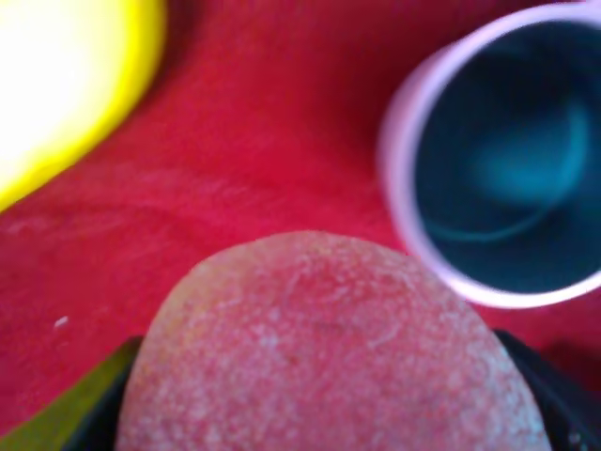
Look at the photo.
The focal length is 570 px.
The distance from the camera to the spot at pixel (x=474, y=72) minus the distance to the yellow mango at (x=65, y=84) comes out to 0.030 meters.
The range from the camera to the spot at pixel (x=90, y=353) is 0.244 meters.
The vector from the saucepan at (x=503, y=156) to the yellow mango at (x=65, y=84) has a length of 0.158 meters.
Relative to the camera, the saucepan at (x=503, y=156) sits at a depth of 0.220 meters.
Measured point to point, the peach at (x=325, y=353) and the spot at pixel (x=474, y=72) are 0.169 meters apart.
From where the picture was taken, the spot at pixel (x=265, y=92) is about 0.216 meters away.
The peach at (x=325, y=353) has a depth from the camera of 0.072 meters.
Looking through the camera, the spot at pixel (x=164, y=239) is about 0.231 meters away.
